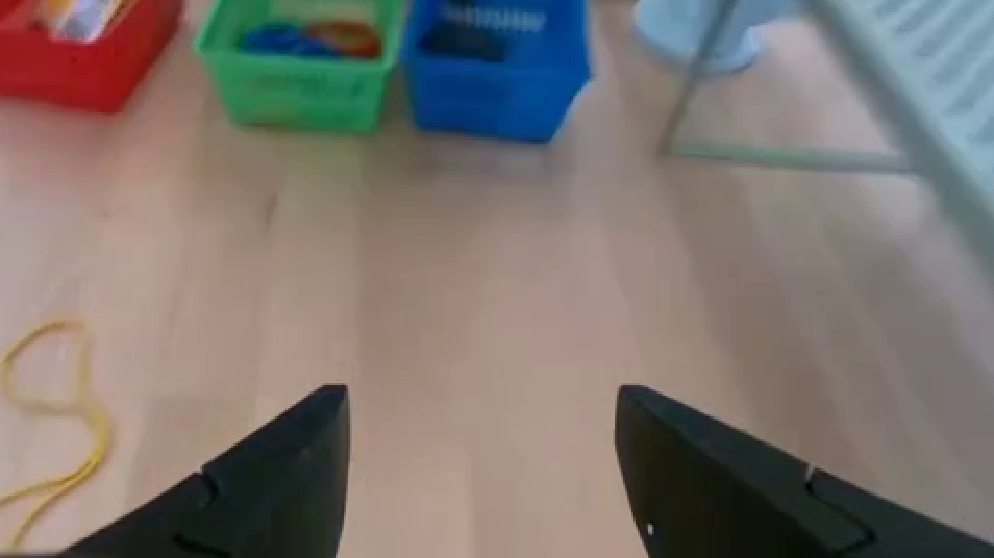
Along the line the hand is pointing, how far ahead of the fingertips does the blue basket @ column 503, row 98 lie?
333 mm.
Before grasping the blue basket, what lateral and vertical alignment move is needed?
Right: 34 mm / up: 25 mm.
